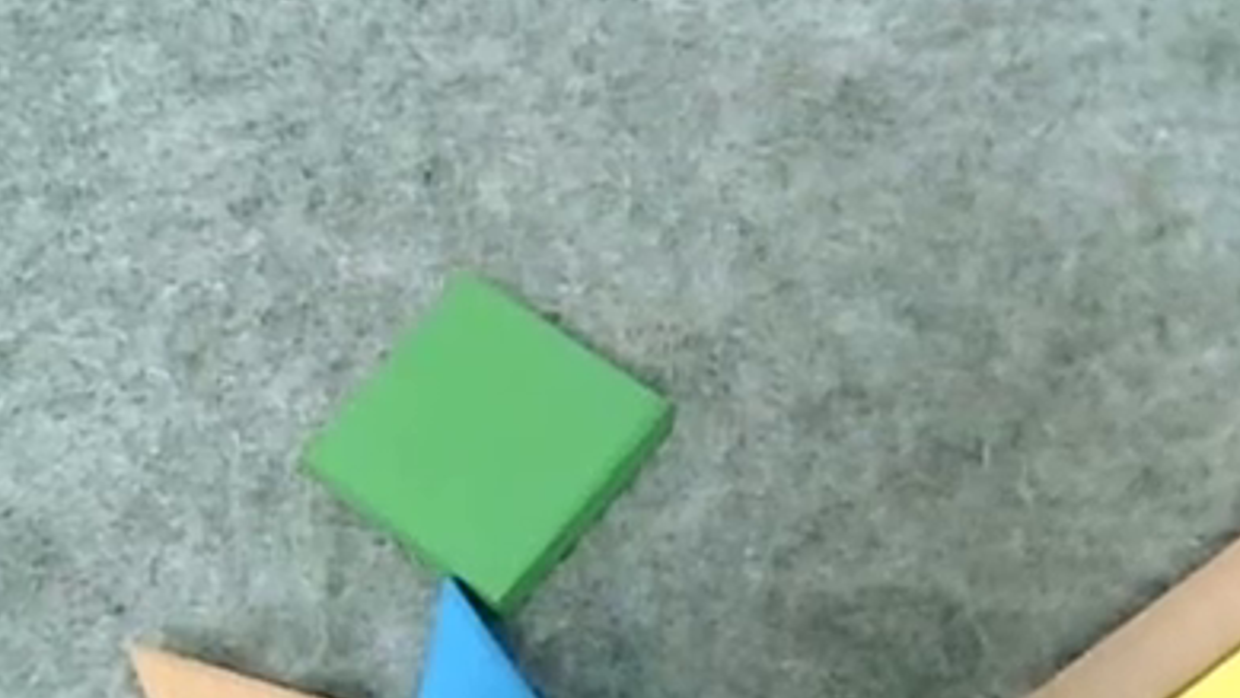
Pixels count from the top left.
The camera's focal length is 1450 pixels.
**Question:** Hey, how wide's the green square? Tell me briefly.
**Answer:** Just about 3.5 cm.

